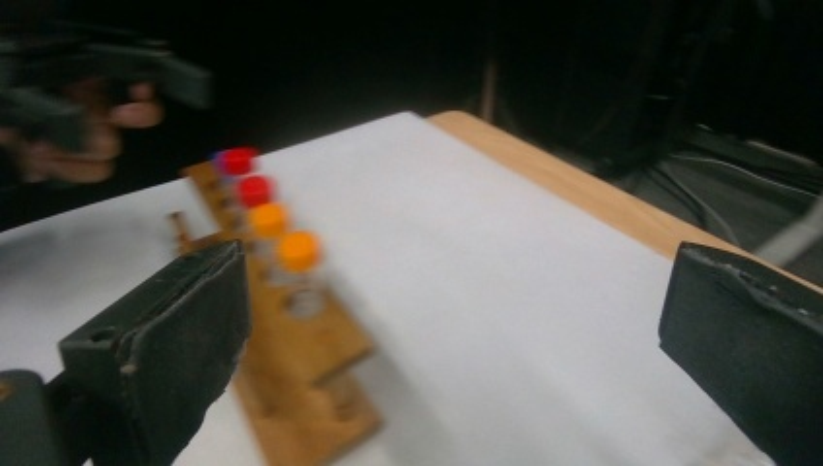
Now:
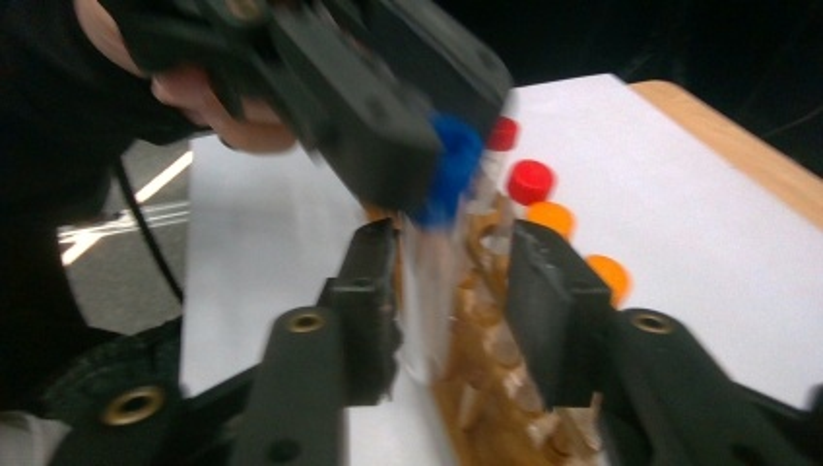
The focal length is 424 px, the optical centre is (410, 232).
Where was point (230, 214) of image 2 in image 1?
[38, 295]
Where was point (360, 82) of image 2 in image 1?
moved
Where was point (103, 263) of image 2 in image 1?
out of view
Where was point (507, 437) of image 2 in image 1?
[301, 412]
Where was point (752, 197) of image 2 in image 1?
[513, 184]
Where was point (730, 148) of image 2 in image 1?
[505, 152]
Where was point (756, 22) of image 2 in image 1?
[543, 59]
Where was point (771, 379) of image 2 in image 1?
[522, 312]
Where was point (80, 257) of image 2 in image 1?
out of view
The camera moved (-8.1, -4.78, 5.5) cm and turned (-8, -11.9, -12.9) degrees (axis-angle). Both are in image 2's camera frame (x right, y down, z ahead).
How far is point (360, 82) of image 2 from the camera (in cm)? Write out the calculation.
In image 1: it moved, so can't triangulate
Depth: about 7.0 cm
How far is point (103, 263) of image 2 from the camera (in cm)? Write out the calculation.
In image 1: out of view, so can't triangulate
Depth: about 114.9 cm
